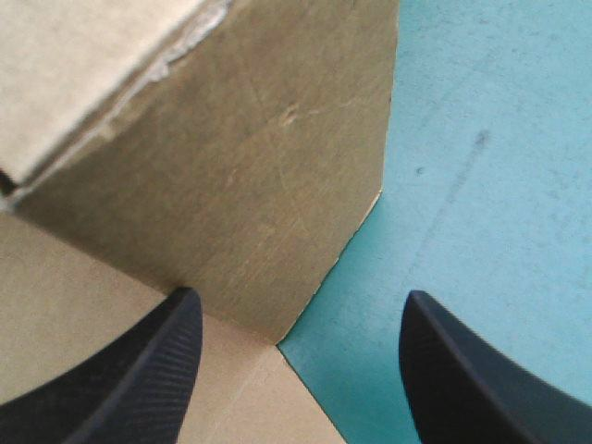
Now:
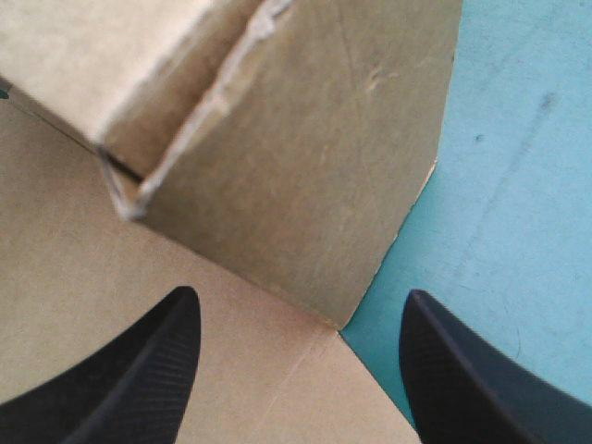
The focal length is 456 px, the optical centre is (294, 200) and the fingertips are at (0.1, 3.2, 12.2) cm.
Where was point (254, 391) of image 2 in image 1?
[198, 417]
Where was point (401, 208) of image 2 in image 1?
[340, 233]
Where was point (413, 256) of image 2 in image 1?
[356, 281]
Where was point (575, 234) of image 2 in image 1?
[506, 263]
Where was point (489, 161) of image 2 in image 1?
[429, 192]
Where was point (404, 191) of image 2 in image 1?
[342, 216]
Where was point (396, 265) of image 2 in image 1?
[339, 290]
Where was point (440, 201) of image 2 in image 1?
[383, 229]
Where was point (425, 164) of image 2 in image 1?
[367, 193]
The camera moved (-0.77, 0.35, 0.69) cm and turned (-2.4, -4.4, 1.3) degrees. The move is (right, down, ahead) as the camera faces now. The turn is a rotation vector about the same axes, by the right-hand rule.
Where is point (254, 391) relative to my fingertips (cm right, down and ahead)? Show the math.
Match in image 1: (198, 417)
Lens distortion: small
With the camera's turn undone = (198, 417) rotated by (2.4, 4.4, -1.3) degrees = (240, 393)
Disparity in x = 240 − 254 = -14 px
Pixels from centre = 240 − 294 = -54 px
Depth = (focal length × move right − pixels from centre × move ahead) ÷ disparity = (456 × (-0.77) − (-54) × 0.69) ÷ (-14) = (-351.12 − (-37.26)) ÷ (-14) = -313.86 ÷ (-14) = 22.4 cm
Right of the camera = (x − centre x) × depth ÷ focal length = (254 − 294) × 22.4 ÷ 456 = -2.0 cm
Down from the camera = (y − centre y) × depth ÷ focal length = (391 − 200) × 22.4 ÷ 456 = 9.4 cm
From the fingertips = (right, down, depth) − fingertips = (-2.0, 9.4, 22.4) − (0.1, 3.2, 12.2) = (-2.1, 6.2, 10.2) cm
Between the fingers? no
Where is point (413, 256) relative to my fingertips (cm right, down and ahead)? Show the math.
Match in image 1: (356, 281)
Lens distortion: small, but the shift is too small to rely on once the turn is undone
Estimated depth ≈ 22.9 cm
Right of the camera = (x − centre x) × depth ÷ focal length = (413 − 294) × 22.9 ÷ 456 = 6.0 cm
Down from the camera = (y − centre y) × depth ÷ focal length = (256 − 200) × 22.9 ÷ 456 = 2.8 cm
From the fingertips = (right, down, depth) − fingertips = (6.0, 2.8, 22.9) − (0.1, 3.2, 12.2) = (5.9, -0.4, 10.7) cm
Between the fingers? no
